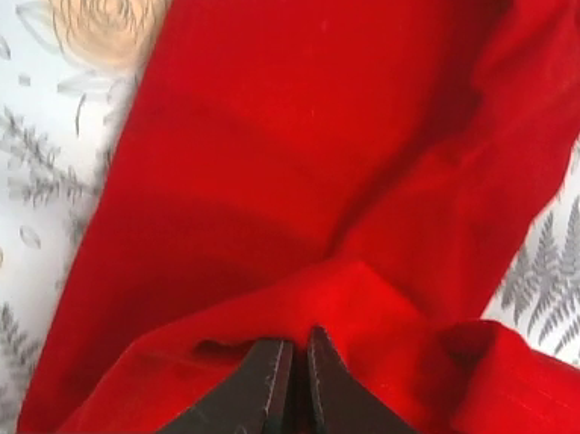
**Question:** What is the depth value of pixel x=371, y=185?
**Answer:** about 24.2cm

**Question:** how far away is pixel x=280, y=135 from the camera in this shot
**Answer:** about 22.3cm

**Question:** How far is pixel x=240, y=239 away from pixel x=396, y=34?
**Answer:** about 9.7cm

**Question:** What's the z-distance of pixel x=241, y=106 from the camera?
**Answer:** about 21.4cm

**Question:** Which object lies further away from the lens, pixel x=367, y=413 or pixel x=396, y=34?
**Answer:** pixel x=396, y=34

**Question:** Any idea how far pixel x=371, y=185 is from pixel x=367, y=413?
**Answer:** about 16.2cm

